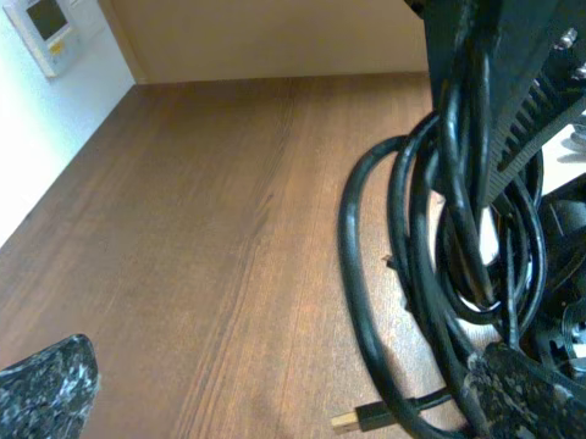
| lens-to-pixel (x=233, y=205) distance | 62 cm |
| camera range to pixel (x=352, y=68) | 85 cm |
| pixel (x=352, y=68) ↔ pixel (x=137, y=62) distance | 50 cm |
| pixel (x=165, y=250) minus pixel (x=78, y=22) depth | -19 cm |
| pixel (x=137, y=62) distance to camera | 93 cm |
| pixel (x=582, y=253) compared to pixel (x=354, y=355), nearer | pixel (x=582, y=253) |
